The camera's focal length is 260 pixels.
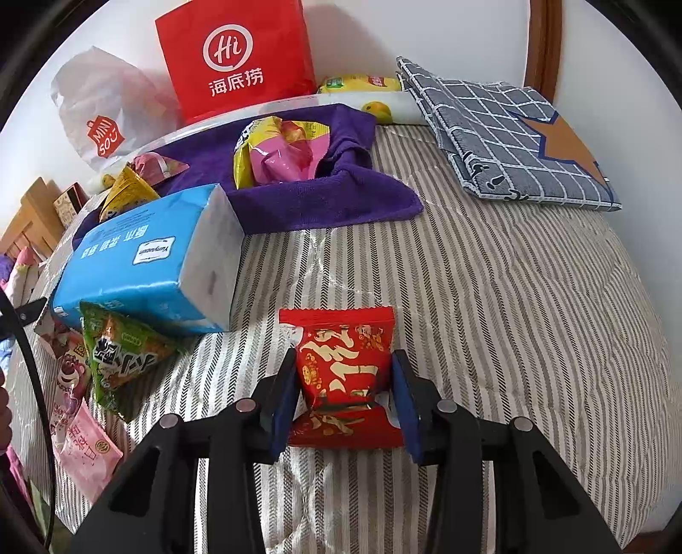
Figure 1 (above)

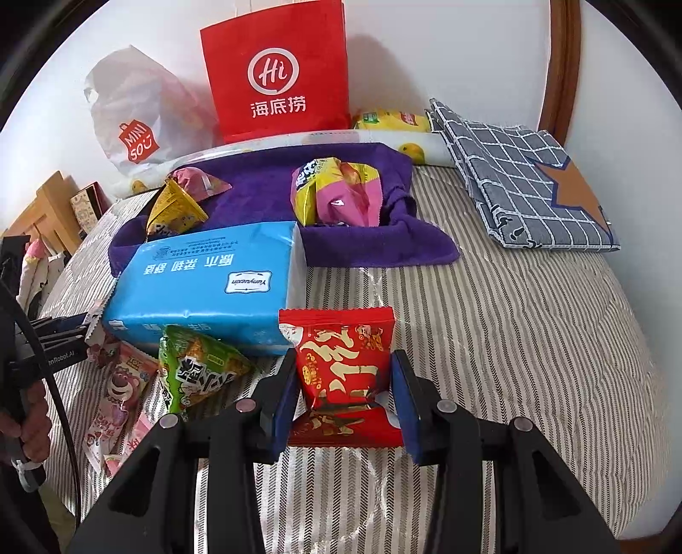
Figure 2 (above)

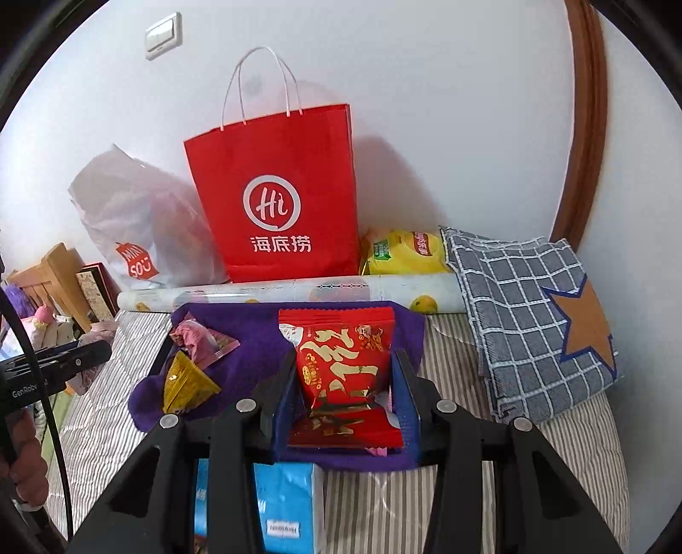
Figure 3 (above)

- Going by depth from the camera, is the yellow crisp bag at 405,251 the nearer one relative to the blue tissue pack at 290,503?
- No
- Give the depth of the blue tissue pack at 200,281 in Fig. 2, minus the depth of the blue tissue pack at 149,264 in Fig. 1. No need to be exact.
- 41 millimetres
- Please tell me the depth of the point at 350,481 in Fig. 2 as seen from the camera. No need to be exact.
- 125 millimetres
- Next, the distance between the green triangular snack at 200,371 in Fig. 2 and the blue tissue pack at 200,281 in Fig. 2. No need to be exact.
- 56 millimetres
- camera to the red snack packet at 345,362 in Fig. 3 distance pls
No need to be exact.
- 98 millimetres
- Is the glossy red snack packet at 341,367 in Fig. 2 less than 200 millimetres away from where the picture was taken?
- Yes
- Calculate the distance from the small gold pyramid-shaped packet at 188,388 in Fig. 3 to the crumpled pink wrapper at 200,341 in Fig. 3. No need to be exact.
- 68 millimetres
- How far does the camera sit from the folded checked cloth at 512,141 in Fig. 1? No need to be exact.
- 226 millimetres
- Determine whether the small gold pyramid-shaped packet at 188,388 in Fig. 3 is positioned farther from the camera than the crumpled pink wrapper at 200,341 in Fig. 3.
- No
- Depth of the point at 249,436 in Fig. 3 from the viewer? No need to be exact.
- 63 millimetres
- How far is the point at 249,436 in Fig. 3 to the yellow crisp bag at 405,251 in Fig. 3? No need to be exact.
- 389 millimetres
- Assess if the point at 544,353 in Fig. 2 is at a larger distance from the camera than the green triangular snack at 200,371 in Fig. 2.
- Yes
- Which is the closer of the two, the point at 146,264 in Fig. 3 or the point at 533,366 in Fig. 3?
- The point at 533,366 in Fig. 3
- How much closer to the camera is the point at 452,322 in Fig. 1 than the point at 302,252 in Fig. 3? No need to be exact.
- 238 millimetres
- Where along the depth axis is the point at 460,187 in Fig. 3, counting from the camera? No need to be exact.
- 427 millimetres
